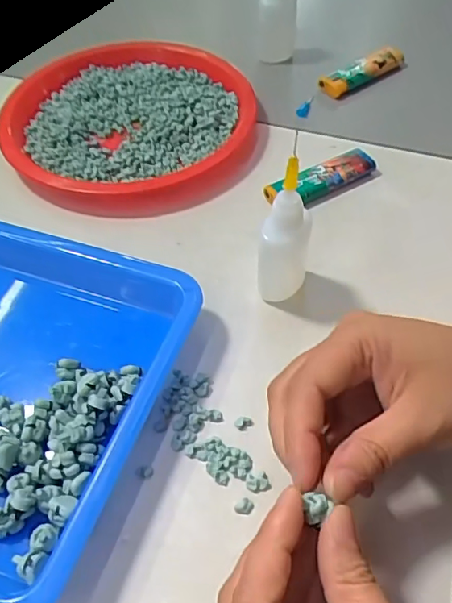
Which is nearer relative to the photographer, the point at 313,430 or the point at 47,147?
the point at 313,430

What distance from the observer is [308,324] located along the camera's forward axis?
0.961ft

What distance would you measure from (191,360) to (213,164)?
0.141m

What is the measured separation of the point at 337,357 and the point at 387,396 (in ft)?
0.090

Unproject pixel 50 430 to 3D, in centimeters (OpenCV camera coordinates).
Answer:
(-8.2, 6.0, 24.9)

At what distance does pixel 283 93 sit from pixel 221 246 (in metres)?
0.244

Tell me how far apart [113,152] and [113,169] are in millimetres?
17

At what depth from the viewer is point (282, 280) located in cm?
29.0

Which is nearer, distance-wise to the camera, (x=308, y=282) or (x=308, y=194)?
(x=308, y=282)

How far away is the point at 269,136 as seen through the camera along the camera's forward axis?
39.7 cm

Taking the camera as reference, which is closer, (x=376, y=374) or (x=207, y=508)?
(x=376, y=374)

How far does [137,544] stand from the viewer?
0.746 ft

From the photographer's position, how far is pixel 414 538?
225mm

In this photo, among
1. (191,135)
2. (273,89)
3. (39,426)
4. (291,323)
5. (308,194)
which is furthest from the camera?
(273,89)

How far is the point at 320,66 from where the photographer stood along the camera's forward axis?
467 mm

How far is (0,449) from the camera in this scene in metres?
0.232

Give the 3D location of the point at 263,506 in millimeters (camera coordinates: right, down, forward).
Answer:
(16, 91, 235)

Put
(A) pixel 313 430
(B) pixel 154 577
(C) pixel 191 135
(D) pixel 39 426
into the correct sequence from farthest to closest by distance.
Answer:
(C) pixel 191 135 → (D) pixel 39 426 → (B) pixel 154 577 → (A) pixel 313 430

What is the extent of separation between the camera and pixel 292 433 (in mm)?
196

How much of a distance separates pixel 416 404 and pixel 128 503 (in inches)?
5.22

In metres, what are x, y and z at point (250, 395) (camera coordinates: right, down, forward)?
(0.012, 0.048, 0.269)

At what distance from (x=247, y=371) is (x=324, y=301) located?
0.064 metres

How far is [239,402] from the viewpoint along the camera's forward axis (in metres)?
0.266
